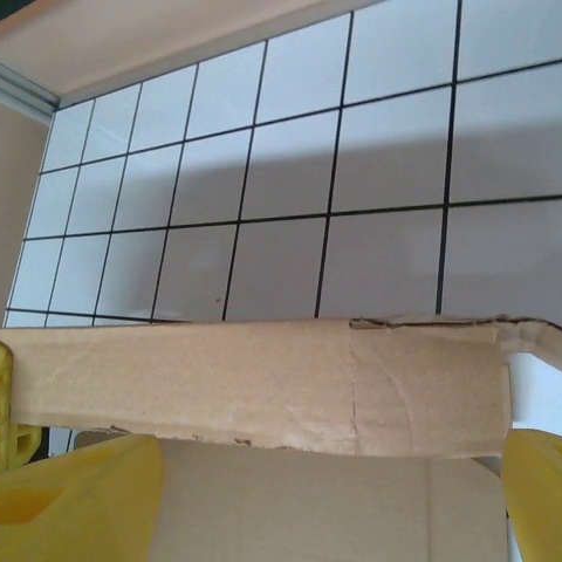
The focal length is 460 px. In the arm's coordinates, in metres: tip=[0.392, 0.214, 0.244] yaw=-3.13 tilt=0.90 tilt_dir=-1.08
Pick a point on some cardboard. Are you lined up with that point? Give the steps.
Cardboard: pixel (399, 386)
Spot straight below the gripper: (432, 446)
Error right in the picture ≈ -0.007 m
Error up in the picture ≈ 0.018 m
Picture right, in the arm's axes = (cos(yaw), sin(yaw)) = (cos(-3.13), sin(-3.13)) = (-1.000, -0.012)
Picture up, in the arm's axes = (-sin(yaw), cos(yaw)) = (0.012, -1.000)
Move = error right × picture right + error up × picture up = -0.007 × (-1.000, -0.012) + 0.018 × (0.012, -1.000) = (0.007, -0.018) m
Goal = tip + move = (0.392, 0.214) + (0.007, -0.018) = (0.399, 0.196) m
Distance to move = √(0.007² + (-0.018)²) = 0.019 m
Lined up (within 0.02 m)? 0.019 < 0.02, so yes
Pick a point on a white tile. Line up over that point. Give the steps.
White tile: pixel (392, 141)
Spot straight below the gripper: (432, 446)
Error right in the picture ≈ -0.063 m
Error up in the picture ≈ 0.229 m
Picture right, in the arm's axes = (cos(yaw), sin(yaw)) = (cos(-3.13), sin(-3.13)) = (-1.000, -0.012)
Picture up, in the arm's axes = (-sin(yaw), cos(yaw)) = (0.012, -1.000)
Move = error right × picture right + error up × picture up = -0.063 × (-1.000, -0.012) + 0.229 × (0.012, -1.000) = (0.066, -0.228) m
Goal = tip + move = (0.392, 0.214) + (0.066, -0.228) = (0.458, -0.014) m
Distance to move = √(0.066² + (-0.228)²) = 0.237 m
Lined up to begin with (within 0.02 m)? 0.237 ≥ 0.02, so no
